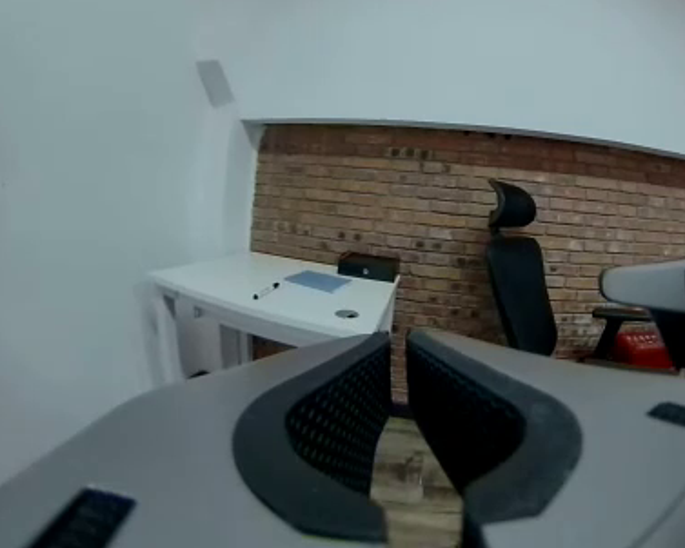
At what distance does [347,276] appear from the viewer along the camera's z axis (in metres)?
1.161

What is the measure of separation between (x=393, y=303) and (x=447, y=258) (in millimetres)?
313

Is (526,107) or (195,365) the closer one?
(526,107)

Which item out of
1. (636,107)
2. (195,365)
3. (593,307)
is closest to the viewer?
(636,107)

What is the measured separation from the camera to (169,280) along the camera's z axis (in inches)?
35.51

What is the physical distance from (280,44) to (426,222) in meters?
1.124

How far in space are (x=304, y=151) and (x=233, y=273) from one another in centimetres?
67.0

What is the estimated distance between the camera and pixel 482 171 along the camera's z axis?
1033 millimetres

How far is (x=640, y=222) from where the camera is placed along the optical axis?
831 millimetres

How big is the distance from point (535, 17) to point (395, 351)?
5.581 feet

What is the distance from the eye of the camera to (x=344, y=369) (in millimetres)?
90

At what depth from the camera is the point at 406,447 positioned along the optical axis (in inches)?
53.41

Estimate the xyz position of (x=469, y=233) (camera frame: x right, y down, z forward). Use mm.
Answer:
(552, -162, 1110)

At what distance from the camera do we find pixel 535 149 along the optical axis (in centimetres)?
93.3

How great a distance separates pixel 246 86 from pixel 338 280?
1.042m

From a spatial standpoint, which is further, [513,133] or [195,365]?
[195,365]

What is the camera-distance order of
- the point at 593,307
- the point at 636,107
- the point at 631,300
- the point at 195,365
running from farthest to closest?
the point at 195,365 → the point at 593,307 → the point at 636,107 → the point at 631,300

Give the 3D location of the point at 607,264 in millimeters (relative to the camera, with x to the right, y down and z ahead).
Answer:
(1198, 32, 932)

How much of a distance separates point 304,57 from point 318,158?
49.6cm

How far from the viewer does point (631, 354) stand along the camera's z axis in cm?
83.8

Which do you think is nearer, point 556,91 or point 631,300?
point 631,300

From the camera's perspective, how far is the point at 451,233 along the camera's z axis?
1.135 m

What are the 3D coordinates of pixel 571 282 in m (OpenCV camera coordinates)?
(1.016, 0.095, 1.008)
